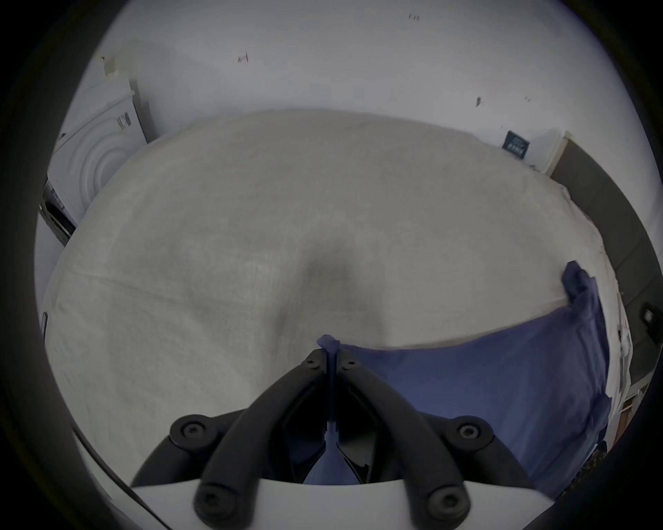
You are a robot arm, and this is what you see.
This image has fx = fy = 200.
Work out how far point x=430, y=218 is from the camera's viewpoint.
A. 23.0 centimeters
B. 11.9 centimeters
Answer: A
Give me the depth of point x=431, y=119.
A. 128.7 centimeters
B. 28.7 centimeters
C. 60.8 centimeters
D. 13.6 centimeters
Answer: C
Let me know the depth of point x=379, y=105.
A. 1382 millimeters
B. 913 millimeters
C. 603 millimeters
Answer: C
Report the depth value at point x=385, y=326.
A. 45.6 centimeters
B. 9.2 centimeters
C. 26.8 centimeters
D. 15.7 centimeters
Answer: D
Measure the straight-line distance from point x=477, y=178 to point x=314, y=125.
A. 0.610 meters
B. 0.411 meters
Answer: B
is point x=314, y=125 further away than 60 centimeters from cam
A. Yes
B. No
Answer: B
